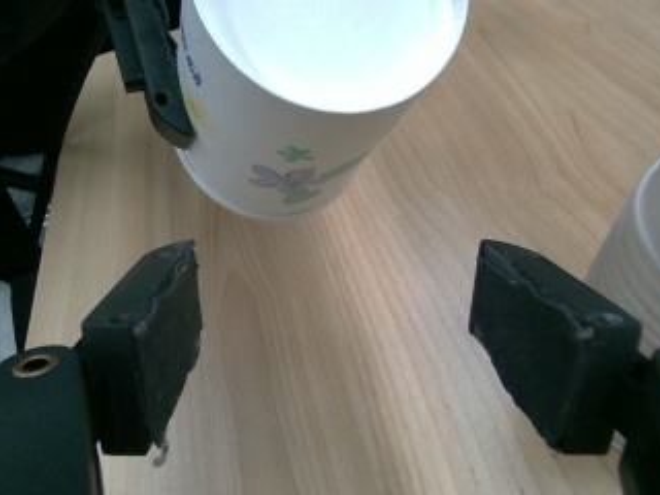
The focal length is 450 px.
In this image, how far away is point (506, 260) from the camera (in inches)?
3.50

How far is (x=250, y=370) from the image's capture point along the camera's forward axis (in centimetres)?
21.5

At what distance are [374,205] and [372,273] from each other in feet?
0.154

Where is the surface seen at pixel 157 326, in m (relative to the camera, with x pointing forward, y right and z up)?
(0.068, -0.027, -0.012)

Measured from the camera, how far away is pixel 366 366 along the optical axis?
0.685ft

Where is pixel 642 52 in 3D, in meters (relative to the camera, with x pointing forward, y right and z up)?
(0.308, 0.205, 0.129)

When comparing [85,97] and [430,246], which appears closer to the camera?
[430,246]

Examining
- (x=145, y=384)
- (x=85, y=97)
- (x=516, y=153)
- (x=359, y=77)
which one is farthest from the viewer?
(x=85, y=97)

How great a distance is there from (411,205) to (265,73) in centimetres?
18.6

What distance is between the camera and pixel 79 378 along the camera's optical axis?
0.060 m

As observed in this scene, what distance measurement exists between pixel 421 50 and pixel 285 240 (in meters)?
0.178

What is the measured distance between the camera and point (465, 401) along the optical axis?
0.193 meters

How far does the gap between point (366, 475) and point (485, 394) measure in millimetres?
60

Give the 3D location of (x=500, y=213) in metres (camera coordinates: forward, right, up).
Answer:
(0.248, 0.091, 0.018)

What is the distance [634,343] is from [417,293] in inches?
6.28

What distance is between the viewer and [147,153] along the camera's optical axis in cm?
32.9

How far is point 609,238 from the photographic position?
0.475ft

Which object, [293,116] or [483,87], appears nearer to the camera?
[293,116]

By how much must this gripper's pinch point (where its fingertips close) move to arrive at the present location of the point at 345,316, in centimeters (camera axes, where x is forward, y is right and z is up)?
(11.2, 0.6, -2.8)

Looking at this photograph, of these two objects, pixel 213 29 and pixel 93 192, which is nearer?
pixel 213 29

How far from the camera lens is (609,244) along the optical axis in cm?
14.3

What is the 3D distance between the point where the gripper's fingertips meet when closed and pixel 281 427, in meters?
0.114

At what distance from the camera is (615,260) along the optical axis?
136mm

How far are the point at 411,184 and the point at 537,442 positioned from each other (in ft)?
0.487

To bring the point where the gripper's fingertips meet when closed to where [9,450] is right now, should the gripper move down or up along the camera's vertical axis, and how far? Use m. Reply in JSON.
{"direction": "down", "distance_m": 0.017}

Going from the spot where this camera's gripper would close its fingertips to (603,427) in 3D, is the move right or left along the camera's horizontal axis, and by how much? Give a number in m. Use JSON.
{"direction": "right", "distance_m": 0.041}

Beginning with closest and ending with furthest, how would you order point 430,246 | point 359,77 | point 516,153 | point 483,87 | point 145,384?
point 145,384 → point 359,77 → point 430,246 → point 516,153 → point 483,87
